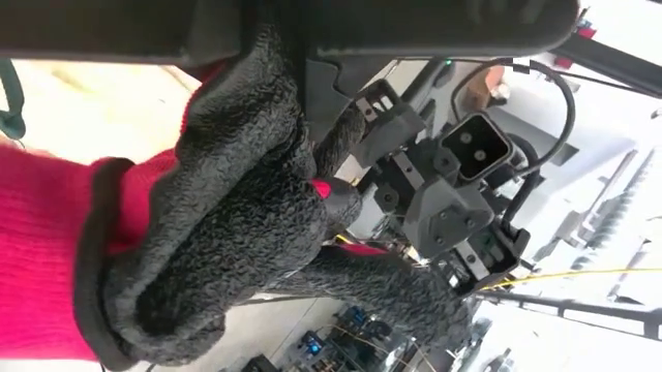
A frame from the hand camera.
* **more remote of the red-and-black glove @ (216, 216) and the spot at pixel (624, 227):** The spot at pixel (624, 227)
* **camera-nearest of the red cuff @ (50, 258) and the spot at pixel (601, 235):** The red cuff @ (50, 258)
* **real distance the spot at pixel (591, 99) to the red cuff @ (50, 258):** 6.45 m
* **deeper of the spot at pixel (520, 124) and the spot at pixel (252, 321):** The spot at pixel (520, 124)
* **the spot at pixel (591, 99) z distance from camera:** 5.00 m
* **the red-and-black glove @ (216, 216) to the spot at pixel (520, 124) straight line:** 6.70 m
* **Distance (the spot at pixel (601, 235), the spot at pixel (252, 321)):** 4.71 m
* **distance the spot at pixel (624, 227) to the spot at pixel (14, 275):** 5.51 m
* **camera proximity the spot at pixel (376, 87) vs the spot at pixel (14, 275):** The spot at pixel (14, 275)
